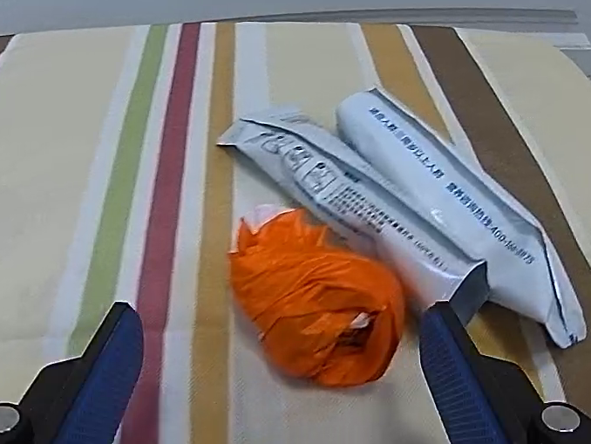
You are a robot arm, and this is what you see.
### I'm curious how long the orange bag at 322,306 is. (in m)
My estimate is 0.053 m.

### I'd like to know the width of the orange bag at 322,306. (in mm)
Around 38 mm across.

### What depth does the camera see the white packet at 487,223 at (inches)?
I'd estimate 6.8 in.

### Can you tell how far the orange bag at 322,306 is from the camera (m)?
About 0.138 m.

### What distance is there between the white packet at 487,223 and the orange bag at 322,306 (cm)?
Somewhere around 7.1 cm.

